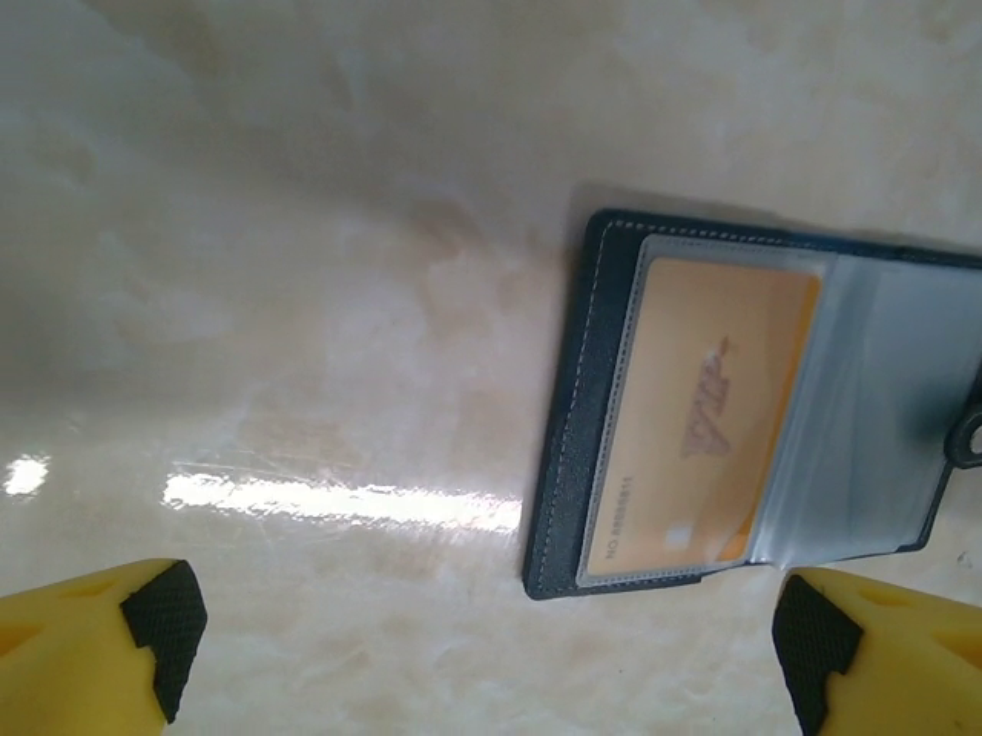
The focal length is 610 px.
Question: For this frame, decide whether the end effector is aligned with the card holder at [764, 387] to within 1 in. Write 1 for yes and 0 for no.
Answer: 0

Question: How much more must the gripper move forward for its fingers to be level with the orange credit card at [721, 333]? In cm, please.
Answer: 7.4 cm.

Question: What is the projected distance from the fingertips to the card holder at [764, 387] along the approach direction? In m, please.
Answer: 0.076 m.

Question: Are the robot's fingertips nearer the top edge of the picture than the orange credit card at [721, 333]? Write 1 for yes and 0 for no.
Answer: 0.

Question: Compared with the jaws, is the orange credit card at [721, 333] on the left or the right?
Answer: Right.

